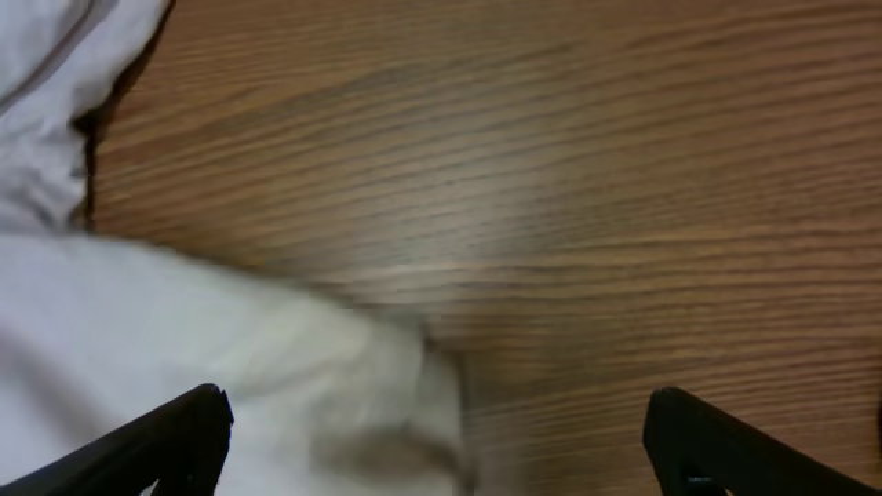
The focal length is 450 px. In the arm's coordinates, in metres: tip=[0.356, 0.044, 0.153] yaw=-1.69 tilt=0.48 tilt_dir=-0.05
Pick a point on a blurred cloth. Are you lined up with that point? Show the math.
Blurred cloth: at (164, 343)
Where the gripper would land: (448, 320)
Offset right in the picture ≈ -0.170 m
Offset up in the picture ≈ -0.017 m
Picture right, in the arm's axes = (cos(yaw), sin(yaw)) = (cos(-1.69), sin(-1.69)) = (-0.119, -0.993)
Picture up, in the arm's axes = (-sin(yaw), cos(yaw)) = (0.993, -0.119)
Move = offset right · picture right + offset up · picture up = -0.170 · (-0.119, -0.993) + (-0.017) · (0.993, -0.119) = (0.003, 0.171) m
New position = tip + move = (0.356, 0.044) + (0.003, 0.171) = (0.359, 0.215) m
Distance to move = √(0.003² + 0.171²) = 0.171 m
Lined up (within 0.02 m)? 0.171 ≥ 0.02, so no
